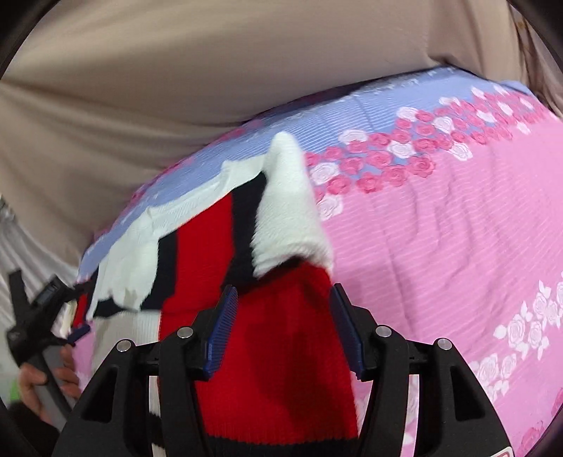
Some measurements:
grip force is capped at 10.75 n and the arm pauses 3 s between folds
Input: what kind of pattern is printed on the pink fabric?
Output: it has a floral pattern in white and darker pink.
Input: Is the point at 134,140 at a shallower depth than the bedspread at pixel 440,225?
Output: no
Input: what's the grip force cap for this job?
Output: the grip force is capped at 10.75 n.
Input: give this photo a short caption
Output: gripper over a crumpled striped cloth
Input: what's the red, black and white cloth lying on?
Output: it's lying on a pink fabric cover with a blue edge.
